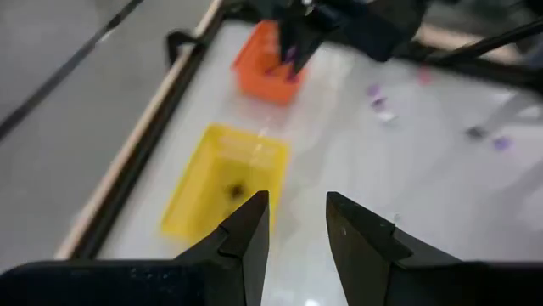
- the point at (505, 37) z-depth: 53.5 centimeters
- the point at (20, 252) depth from viewpoint: 102.7 centimeters
- the point at (344, 202) / the point at (459, 107) distance: 57.6 centimeters
- the point at (226, 245) to the point at (505, 37) dist: 70.9 centimeters
- 3D distance between the point at (384, 269) and the point at (458, 196): 44.2 centimeters
- proximity winner the point at (384, 269) vs the point at (344, 202): the point at (384, 269)
- the point at (458, 196) camera range: 41.8 centimeters
